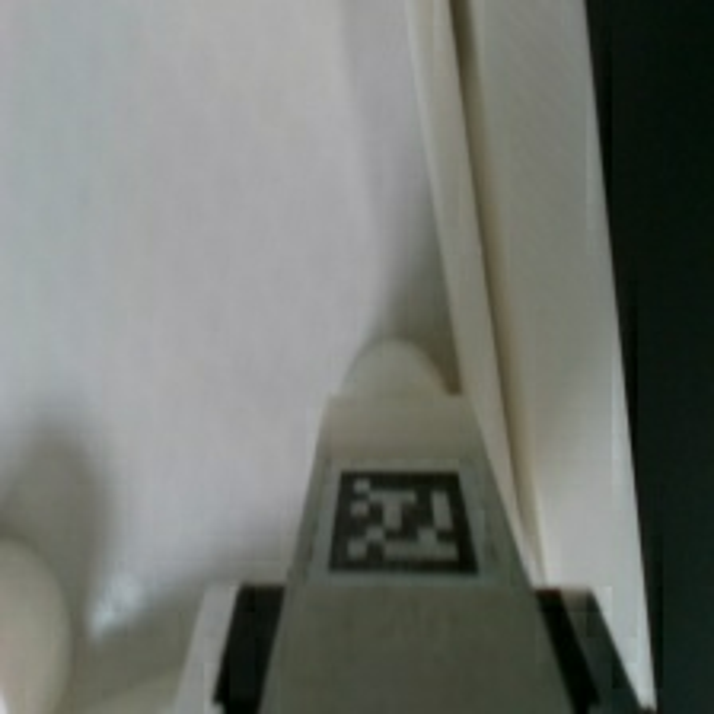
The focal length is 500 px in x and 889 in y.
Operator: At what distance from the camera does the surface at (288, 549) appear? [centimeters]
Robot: Somewhere near 13.7 centimeters.
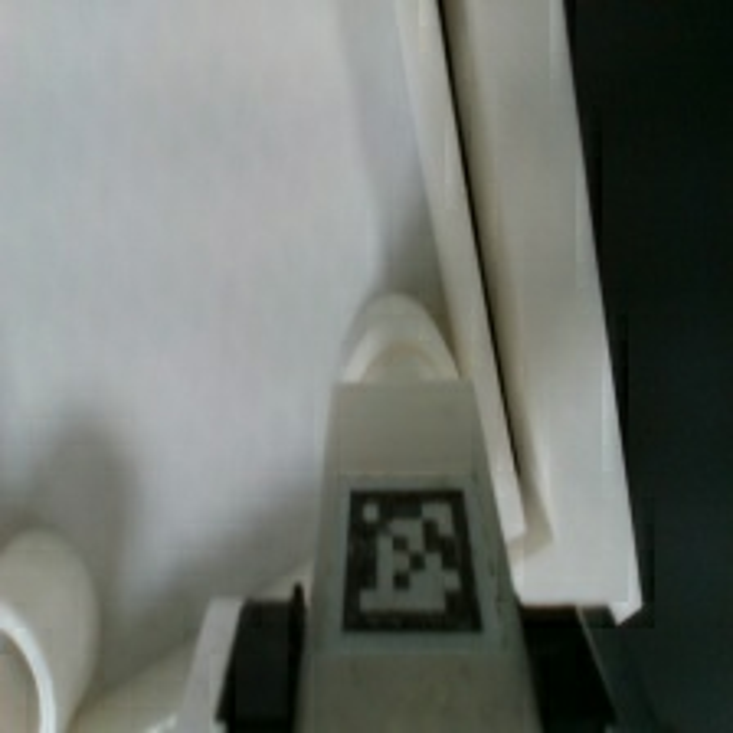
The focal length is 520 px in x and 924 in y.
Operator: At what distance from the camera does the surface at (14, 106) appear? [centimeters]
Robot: Somewhere near 14.1 centimeters.
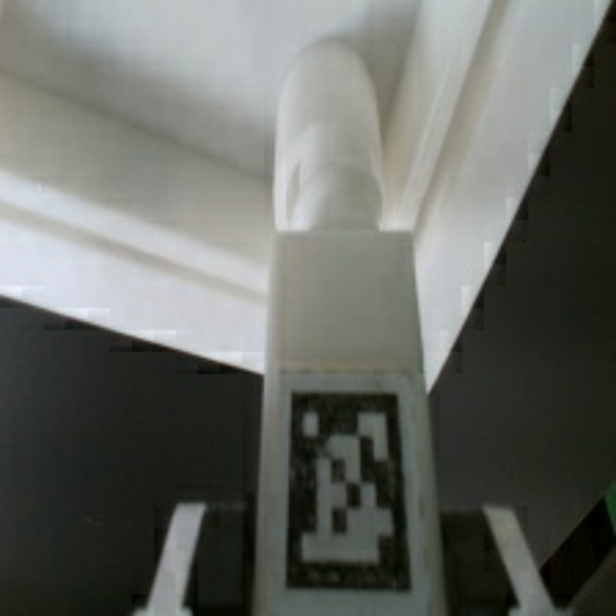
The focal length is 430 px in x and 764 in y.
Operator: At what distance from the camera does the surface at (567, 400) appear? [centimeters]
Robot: Somewhere near 20.7 centimeters.
